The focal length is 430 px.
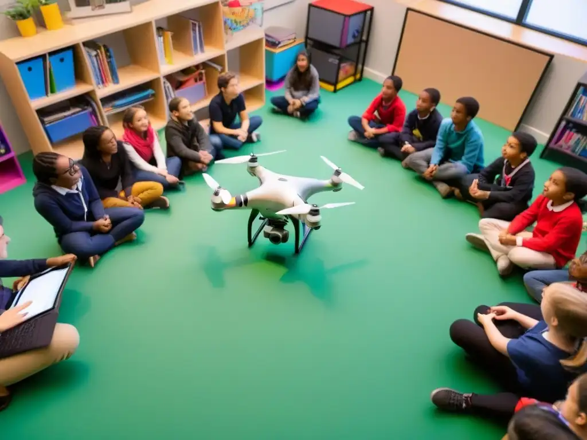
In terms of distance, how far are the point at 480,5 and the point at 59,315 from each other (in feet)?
15.2

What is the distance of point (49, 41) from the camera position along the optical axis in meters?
2.90

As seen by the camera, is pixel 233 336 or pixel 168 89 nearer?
pixel 233 336

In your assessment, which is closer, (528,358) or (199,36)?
(528,358)

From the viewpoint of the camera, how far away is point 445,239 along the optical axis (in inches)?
119

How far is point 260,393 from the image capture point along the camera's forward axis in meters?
2.12

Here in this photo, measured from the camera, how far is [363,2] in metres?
4.66

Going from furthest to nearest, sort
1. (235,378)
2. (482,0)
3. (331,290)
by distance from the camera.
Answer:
(482,0) > (331,290) > (235,378)

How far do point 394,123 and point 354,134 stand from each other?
0.37m

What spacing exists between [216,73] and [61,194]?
2074 millimetres

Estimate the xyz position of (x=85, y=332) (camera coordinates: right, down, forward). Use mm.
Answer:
(-1119, 605, 2314)

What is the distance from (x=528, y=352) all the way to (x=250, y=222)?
167cm

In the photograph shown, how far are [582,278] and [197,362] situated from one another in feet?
6.45

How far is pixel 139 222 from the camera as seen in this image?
109 inches

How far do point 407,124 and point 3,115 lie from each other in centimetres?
318

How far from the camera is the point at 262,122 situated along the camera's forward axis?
13.6 feet

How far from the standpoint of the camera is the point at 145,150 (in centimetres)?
311

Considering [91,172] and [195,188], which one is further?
[195,188]

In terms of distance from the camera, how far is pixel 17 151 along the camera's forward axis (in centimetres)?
343

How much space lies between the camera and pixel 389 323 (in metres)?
2.46

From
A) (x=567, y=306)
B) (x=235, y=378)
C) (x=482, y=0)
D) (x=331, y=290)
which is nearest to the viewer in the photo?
(x=567, y=306)

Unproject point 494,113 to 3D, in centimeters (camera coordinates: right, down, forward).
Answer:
(194, -103, 417)

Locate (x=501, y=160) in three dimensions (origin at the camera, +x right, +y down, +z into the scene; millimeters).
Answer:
(1483, -428, 3076)
